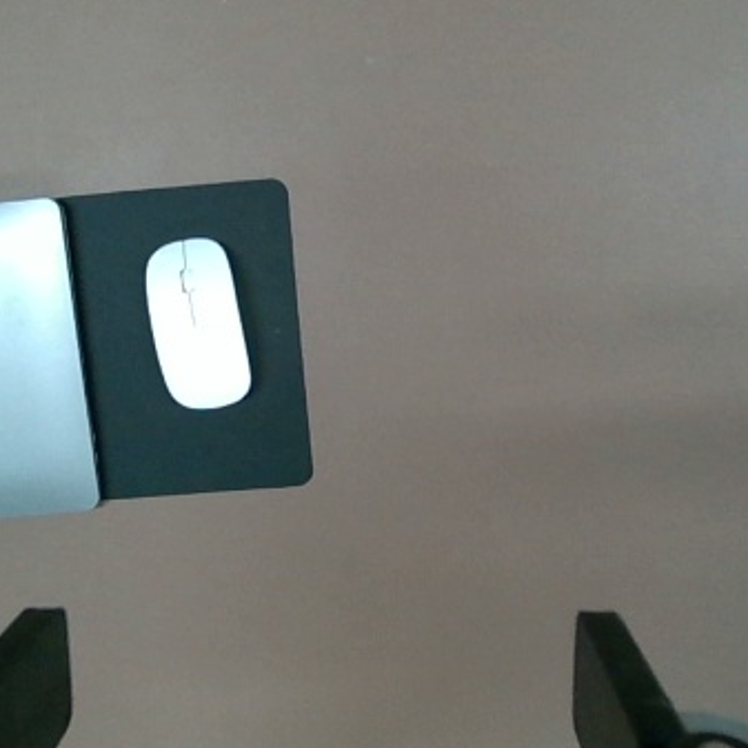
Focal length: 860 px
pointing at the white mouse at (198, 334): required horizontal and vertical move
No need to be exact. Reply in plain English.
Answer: 11 cm to the left and 3 cm up, then it's aligned.
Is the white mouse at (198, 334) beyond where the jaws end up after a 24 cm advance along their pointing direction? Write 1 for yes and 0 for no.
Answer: 1
